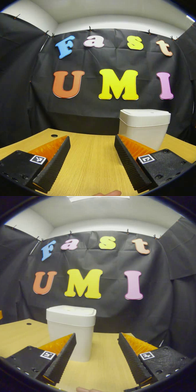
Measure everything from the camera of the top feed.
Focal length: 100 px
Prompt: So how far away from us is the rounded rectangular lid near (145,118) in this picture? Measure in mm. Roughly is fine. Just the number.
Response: 279

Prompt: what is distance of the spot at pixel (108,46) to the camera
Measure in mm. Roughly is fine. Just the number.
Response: 819

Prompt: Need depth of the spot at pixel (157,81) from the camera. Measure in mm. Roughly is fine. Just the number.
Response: 738

